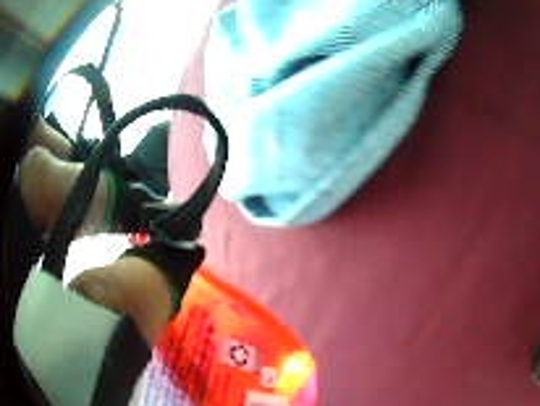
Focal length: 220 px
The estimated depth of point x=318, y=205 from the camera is 123 mm.
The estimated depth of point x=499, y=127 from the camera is 60 mm.
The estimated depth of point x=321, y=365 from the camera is 177 mm.
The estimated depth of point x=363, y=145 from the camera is 94 mm.
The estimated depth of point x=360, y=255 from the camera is 134 mm.
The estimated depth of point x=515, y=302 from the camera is 50 mm.
